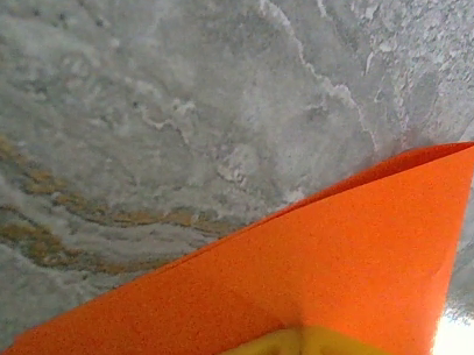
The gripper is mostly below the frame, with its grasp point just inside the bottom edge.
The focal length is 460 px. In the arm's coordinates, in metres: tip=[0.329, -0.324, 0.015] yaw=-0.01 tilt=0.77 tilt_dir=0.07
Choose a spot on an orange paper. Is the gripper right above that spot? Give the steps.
Orange paper: pixel (352, 261)
Where the gripper would land: (293, 350)
Offset right in the picture ≈ 0.016 m
Offset up in the picture ≈ 0.016 m
Picture right, in the arm's axes = (cos(yaw), sin(yaw)) = (cos(-0.01), sin(-0.01)) = (1.000, -0.010)
Picture up, in the arm's axes = (-sin(yaw), cos(yaw)) = (0.010, 1.000)
Move = offset right × picture right + offset up × picture up = 0.016 × (1.000, -0.010) + 0.016 × (0.010, 1.000) = (0.016, 0.016) m
Goal = tip + move = (0.329, -0.324) + (0.016, 0.016) = (0.345, -0.308) m
Distance to move = √(0.016² + 0.016²) = 0.023 m
Lined up (within 0.02 m)? 0.023 ≥ 0.02, so no
